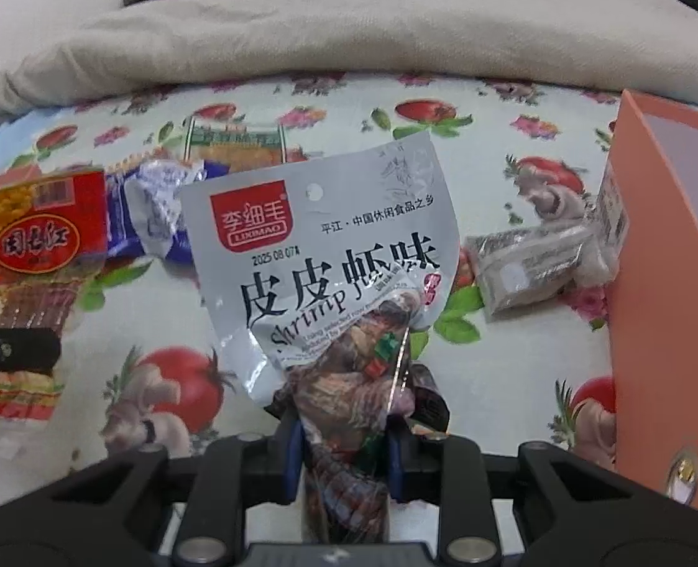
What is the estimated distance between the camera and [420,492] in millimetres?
92

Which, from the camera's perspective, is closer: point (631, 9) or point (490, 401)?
point (490, 401)

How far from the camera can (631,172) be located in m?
0.247

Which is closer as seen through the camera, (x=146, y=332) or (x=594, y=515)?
(x=594, y=515)

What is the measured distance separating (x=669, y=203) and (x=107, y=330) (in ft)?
1.130

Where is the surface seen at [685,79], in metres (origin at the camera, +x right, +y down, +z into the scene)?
(0.497, -0.307, 0.495)

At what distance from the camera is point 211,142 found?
43.5 cm

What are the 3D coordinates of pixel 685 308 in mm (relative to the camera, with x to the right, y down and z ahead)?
(140, 9, 155)

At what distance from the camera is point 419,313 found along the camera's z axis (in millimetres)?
149

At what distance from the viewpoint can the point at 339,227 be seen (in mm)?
179

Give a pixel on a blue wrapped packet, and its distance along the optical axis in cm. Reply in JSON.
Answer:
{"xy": [143, 214], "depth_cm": 33.2}

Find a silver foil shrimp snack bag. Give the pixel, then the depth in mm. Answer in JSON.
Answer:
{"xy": [330, 270], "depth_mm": 176}

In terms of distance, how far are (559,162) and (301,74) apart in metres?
0.375

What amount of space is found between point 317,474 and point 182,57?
631mm

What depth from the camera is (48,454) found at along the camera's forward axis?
21.6cm

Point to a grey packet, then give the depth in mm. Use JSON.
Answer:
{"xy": [536, 261], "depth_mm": 278}

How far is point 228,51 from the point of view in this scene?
56.1 cm

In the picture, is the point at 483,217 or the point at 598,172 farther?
the point at 598,172

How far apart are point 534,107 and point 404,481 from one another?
1.711 feet

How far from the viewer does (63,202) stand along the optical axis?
0.672 feet
